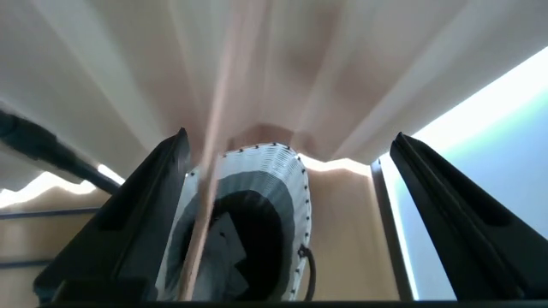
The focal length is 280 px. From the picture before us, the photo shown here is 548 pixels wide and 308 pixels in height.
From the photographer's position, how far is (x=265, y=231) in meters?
0.976

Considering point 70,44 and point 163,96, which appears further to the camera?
point 163,96

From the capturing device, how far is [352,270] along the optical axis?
1.071 m

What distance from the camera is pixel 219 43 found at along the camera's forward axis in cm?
44.0

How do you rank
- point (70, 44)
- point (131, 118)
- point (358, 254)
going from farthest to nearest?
point (358, 254), point (131, 118), point (70, 44)

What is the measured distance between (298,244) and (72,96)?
592 mm

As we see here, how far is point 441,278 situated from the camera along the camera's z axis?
0.864 m

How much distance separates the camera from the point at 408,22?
1.414 ft

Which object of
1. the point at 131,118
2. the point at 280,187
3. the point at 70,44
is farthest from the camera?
the point at 280,187

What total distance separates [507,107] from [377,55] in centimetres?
36.7

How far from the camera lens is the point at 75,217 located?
982 mm

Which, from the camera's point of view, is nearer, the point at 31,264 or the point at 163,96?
the point at 163,96

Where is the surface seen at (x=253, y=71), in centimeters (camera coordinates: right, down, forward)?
(-3.7, -15.5, 51.7)

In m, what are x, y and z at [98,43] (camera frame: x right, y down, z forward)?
(-0.267, -0.170, 0.418)

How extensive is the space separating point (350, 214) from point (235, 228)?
0.477 meters

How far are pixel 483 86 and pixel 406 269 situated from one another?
2.224 ft

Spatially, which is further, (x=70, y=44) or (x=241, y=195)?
(x=241, y=195)

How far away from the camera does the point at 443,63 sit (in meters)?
0.553

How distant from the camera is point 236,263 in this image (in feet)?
3.123

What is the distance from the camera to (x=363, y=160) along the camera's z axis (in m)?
1.147

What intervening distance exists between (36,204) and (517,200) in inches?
56.76

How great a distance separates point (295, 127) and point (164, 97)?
14.21 inches

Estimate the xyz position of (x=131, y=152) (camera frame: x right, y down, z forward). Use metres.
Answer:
(-0.440, -0.007, 0.856)
